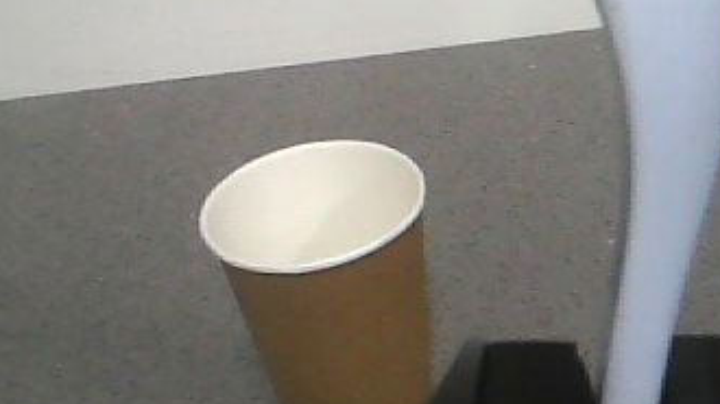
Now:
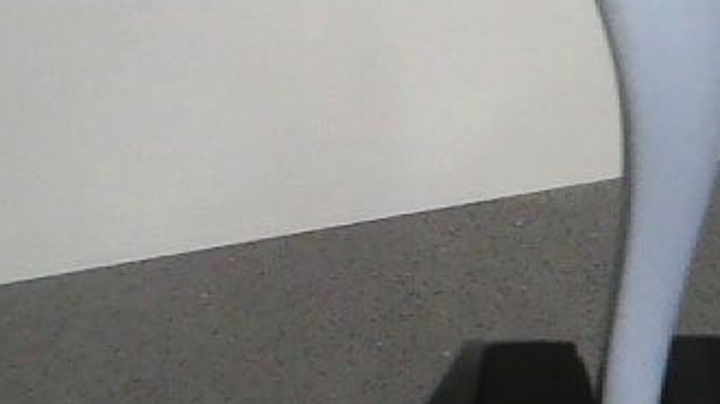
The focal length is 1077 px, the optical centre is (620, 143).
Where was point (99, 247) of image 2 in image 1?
[245, 56]
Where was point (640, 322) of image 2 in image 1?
moved
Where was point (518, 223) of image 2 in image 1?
[594, 50]
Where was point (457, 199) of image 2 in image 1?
[542, 31]
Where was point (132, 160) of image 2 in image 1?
out of view
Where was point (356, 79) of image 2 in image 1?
out of view
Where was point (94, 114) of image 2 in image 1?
out of view
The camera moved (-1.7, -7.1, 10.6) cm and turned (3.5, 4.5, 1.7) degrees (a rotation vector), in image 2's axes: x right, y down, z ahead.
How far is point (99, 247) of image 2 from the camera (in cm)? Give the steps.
In image 1: (245, 56)
Lens distortion: small
Corrected for the turn = (245, 56) rotated by (-3.5, -4.5, -1.7) degrees = (147, 133)
Parallax in y = 133 − 247 = -114 px
Pixels from centre = 133 − 143 = -10 px
Depth = (focal length × move down − pixels from centre × move ahead) ÷ parallax = (1077 × (-7.1) − (-10) × 10.6) ÷ (-114) = (-7646.7 − (-106)) ÷ (-114) = -7540.7 ÷ (-114) = 66.1 cm
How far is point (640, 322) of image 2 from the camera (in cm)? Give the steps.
In image 1: it moved, so can't triangulate
Depth by eye ≈ 9.8 cm
